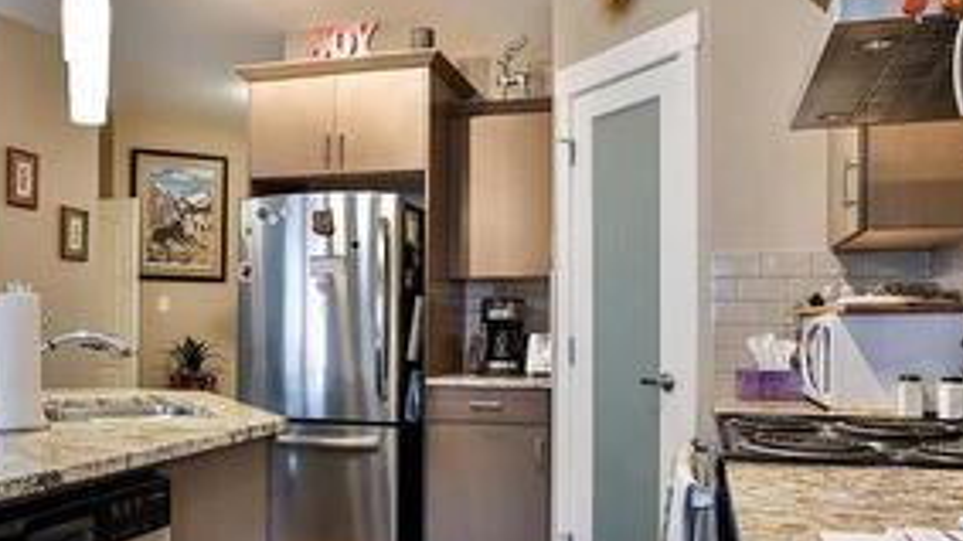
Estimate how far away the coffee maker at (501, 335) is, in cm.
431.2
